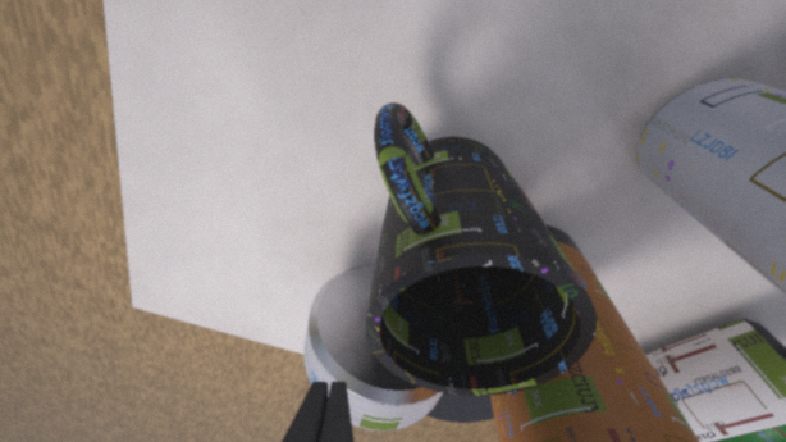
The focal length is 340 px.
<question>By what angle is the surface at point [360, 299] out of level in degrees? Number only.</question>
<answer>90</answer>
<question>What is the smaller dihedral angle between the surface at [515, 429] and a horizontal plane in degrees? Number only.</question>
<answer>90</answer>
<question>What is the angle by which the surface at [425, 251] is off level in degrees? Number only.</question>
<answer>89</answer>
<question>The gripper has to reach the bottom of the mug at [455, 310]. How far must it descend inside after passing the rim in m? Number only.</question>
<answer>0.09</answer>
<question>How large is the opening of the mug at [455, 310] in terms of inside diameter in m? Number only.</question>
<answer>0.06</answer>
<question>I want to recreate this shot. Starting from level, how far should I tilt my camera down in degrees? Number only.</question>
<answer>53</answer>
